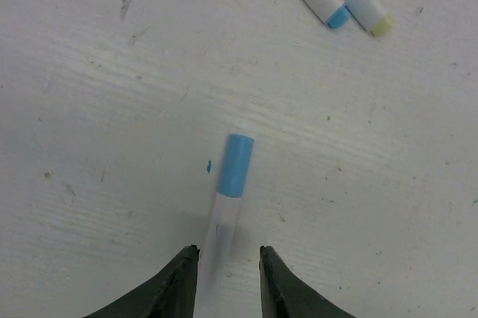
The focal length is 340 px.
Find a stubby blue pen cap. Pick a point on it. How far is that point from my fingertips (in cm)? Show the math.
Where the fingertips would meet: pixel (233, 253), depth ≈ 14.8 cm
Stubby blue pen cap: pixel (240, 145), depth ≈ 17.1 cm
Forward = object depth − fingertip depth = 17.1 − 14.8 = 2.3 cm
Right of the fingertips ≈ 0.2 cm
Down from the fingertips ≈ -5.0 cm
Total distance = √(forward² + right² + down²) = √(2.3² + 0.2² + (-5.0)²) = 5.5 cm
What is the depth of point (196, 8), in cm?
15.8
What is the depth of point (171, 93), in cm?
16.4
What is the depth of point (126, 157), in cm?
16.6
